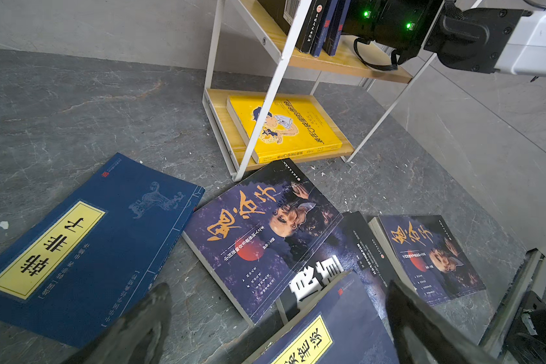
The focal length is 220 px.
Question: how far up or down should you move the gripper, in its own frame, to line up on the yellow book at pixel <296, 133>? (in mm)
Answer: 36 mm down

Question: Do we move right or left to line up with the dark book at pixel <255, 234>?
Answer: left

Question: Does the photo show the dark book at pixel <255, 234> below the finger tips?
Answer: no

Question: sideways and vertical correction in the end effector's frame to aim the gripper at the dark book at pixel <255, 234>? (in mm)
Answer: 33 mm to the left and 111 mm down

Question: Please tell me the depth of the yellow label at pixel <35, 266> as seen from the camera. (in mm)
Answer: 206 mm

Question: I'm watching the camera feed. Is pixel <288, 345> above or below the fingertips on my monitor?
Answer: below

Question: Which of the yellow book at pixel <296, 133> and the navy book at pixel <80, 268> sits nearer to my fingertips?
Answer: the navy book

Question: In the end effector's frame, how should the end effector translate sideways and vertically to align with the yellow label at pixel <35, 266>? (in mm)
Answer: 232 mm to the left and 79 mm down

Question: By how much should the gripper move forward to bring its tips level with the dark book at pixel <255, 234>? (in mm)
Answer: 164 mm

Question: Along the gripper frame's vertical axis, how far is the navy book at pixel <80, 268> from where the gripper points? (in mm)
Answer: 89 mm down

